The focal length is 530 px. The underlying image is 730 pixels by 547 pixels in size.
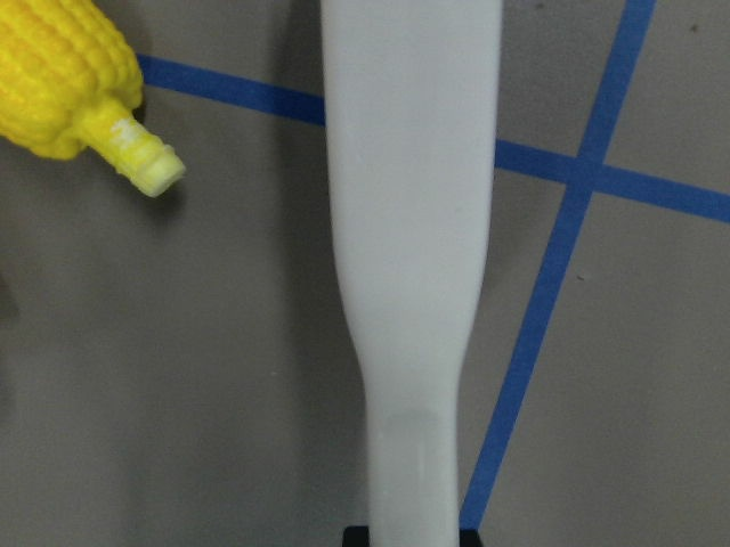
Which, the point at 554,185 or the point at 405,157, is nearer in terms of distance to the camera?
the point at 405,157

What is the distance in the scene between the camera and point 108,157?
0.564ft

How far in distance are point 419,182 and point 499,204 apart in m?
0.099

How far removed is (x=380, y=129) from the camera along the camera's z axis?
105 mm

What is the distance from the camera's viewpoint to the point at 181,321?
0.699 ft

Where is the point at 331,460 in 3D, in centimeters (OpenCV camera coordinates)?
(-1.5, 8.1, 22.5)

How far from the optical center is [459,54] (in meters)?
0.103

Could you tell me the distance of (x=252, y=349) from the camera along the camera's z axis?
0.215m

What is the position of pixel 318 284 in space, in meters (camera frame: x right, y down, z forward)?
(-0.019, 0.005, 0.207)

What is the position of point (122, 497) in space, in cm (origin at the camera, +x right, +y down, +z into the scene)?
(-10.8, 10.0, 23.3)

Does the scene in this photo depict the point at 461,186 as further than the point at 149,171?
No

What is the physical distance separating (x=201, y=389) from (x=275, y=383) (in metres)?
0.031

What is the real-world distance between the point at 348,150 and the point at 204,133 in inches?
4.26

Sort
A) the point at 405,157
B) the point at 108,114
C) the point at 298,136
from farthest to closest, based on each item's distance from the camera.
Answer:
the point at 298,136, the point at 108,114, the point at 405,157

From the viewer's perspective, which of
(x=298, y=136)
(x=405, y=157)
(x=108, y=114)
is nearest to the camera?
(x=405, y=157)

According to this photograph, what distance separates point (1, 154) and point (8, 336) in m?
0.074

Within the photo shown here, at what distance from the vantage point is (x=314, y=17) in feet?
0.606

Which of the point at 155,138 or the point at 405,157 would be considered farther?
the point at 155,138

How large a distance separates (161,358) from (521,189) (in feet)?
0.519

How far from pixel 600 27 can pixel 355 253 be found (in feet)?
0.448

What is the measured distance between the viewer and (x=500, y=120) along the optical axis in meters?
0.191

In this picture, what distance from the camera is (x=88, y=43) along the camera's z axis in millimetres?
157

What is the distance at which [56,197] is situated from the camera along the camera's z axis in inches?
8.00
